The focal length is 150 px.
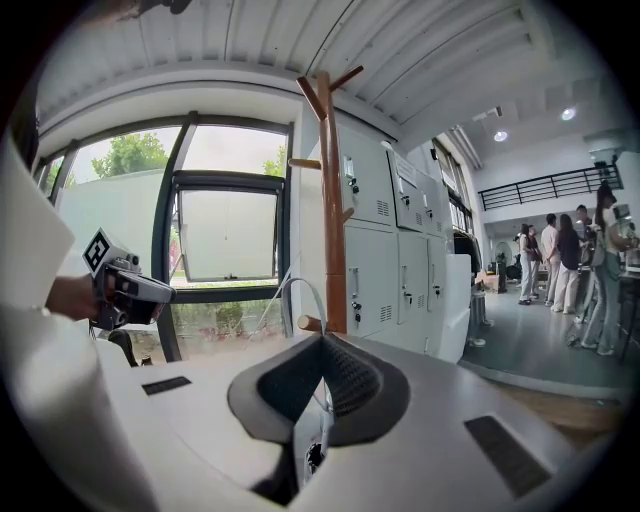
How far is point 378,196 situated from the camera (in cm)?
61.7

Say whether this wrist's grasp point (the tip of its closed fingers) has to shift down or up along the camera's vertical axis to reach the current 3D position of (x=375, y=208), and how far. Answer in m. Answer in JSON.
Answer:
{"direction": "up", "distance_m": 0.258}

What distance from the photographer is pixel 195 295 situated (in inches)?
35.67

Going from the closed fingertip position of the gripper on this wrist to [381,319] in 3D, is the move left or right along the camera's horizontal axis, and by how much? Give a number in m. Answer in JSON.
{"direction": "right", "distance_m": 0.264}

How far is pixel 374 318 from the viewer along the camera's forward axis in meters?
0.569

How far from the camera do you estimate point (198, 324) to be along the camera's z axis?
0.936 m

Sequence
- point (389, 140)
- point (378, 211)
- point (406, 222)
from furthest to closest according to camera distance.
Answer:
point (389, 140) → point (406, 222) → point (378, 211)

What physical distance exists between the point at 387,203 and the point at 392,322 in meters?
0.544

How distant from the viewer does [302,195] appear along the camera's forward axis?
883 millimetres

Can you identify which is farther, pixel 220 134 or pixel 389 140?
pixel 389 140

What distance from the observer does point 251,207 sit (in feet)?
3.709

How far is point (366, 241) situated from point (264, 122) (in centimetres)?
157.6

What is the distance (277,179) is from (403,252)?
108.5 cm

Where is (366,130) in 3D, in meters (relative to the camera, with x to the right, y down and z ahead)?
(0.501, -1.384, 1.331)

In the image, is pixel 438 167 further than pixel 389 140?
Yes

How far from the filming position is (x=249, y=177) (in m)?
1.050

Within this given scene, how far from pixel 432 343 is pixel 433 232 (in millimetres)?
757

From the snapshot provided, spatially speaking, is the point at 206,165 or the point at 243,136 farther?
the point at 243,136

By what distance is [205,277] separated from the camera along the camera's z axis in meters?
1.016

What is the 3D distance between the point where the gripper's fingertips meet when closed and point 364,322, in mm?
511

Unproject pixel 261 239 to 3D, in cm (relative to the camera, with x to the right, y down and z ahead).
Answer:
(-48.1, -14.2, 117.8)

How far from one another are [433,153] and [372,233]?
298.8 cm

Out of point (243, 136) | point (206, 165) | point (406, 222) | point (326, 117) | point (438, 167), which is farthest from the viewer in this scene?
point (438, 167)

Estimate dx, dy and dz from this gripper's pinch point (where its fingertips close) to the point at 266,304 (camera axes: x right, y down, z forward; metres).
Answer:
(-0.440, 0.340, 1.074)

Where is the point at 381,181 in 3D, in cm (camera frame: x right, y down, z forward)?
(28.3, -35.2, 63.4)

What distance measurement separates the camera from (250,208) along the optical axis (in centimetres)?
112.7

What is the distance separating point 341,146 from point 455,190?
4979 mm
